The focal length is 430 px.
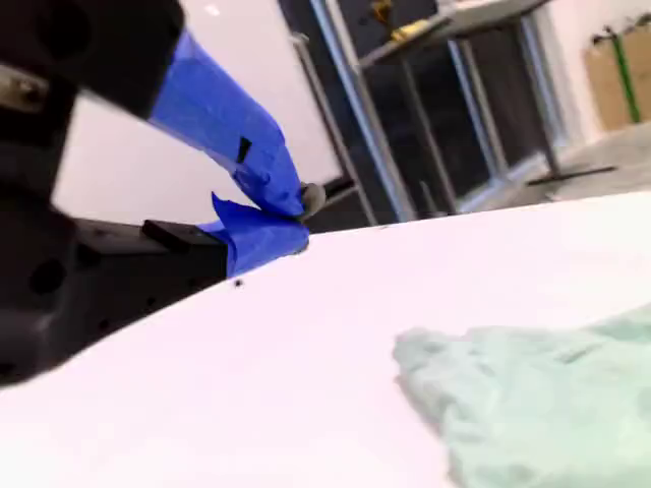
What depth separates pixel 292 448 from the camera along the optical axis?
0.267m

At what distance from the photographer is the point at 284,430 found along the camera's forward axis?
291 mm

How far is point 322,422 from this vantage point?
28.3 centimetres

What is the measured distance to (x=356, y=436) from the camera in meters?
0.256

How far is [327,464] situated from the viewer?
241 millimetres
